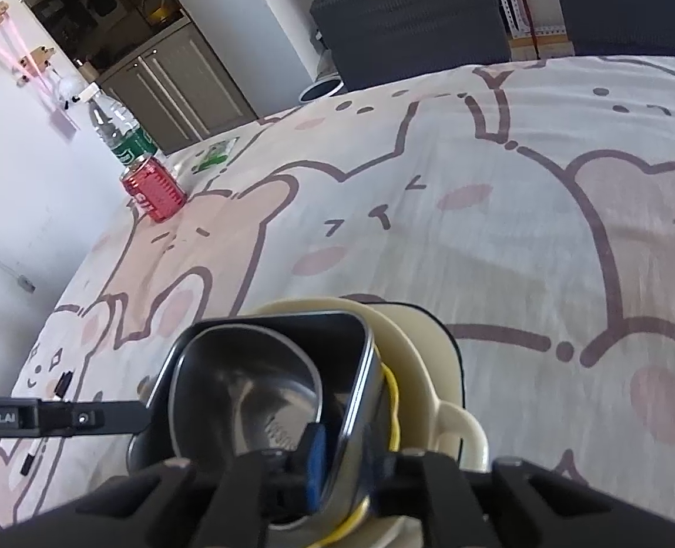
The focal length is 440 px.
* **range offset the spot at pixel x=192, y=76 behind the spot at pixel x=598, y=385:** 209.1 cm
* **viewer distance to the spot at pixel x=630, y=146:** 33.1 cm
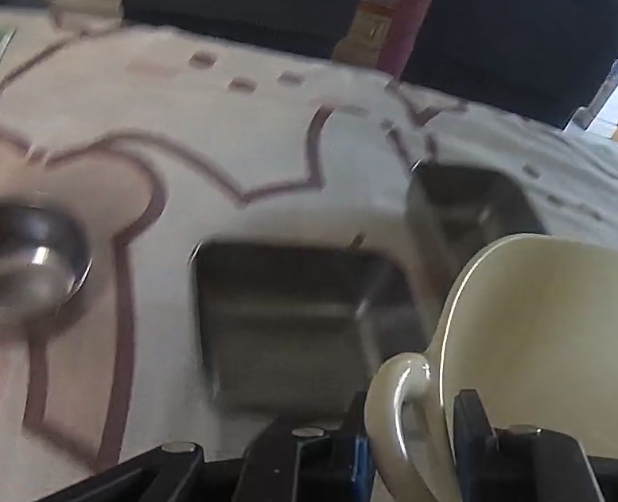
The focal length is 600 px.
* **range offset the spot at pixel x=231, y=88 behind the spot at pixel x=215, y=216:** 10.9 cm
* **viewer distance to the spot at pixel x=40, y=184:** 39.9 cm
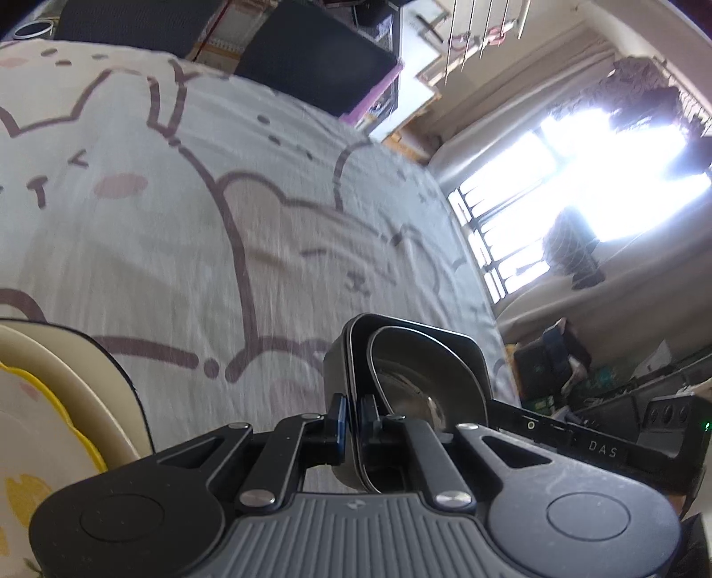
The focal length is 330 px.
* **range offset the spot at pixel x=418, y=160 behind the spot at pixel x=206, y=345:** 230.2 cm
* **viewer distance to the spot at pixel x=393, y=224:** 46.2 cm
